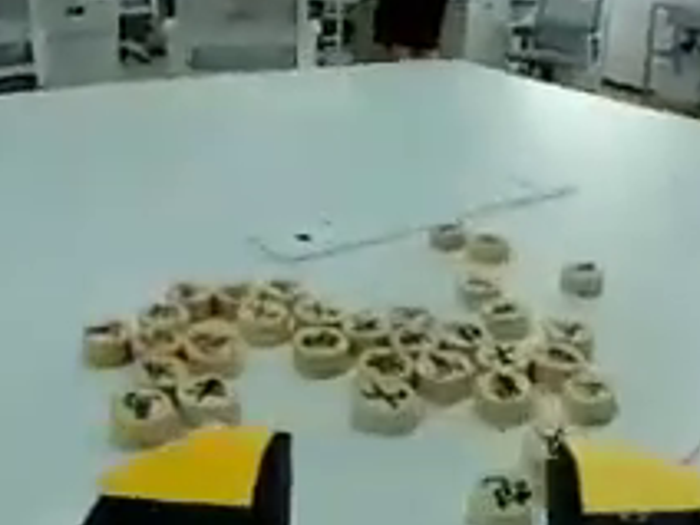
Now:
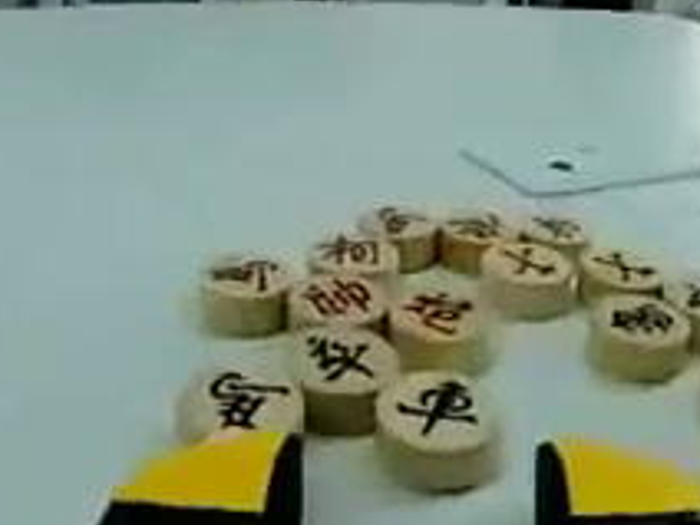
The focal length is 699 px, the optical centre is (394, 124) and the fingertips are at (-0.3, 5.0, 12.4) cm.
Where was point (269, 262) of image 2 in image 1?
[117, 321]
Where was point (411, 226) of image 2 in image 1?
[196, 294]
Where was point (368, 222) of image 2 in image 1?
[170, 293]
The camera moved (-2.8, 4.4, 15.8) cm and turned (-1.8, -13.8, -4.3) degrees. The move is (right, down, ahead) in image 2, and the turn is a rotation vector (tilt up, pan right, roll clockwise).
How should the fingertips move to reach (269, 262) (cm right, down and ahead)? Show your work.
In image 1: (117, 321)
Lens distortion: too large to triangulate
Estimated depth ≈ 19.4 cm
Right of the camera = (x - centre x) * depth / focal length = (269 - 394) * 19.4 / 699 = -3.5 cm
Down from the camera = (y - centre y) * depth / focal length = (262 - 124) * 19.4 / 699 = 3.8 cm
Offset = (right, down, depth) - fingertips = (-3.5, 3.8, 19.4) - (-0.3, 5.0, 12.4) = (-3.2, -1.2, 7.0) cm
Between the fingers? no
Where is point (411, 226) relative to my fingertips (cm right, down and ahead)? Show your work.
In image 1: (196, 294)
Lens distortion: too large to triangulate
Estimated depth ≈ 22.6 cm
Right of the camera = (x - centre x) * depth / focal length = (411 - 394) * 22.6 / 699 = 0.5 cm
Down from the camera = (y - centre y) * depth / focal length = (226 - 124) * 22.6 / 699 = 3.3 cm
Offset = (right, down, depth) - fingertips = (0.5, 3.3, 22.6) - (-0.3, 5.0, 12.4) = (0.8, -1.7, 10.2) cm
Between the fingers? no
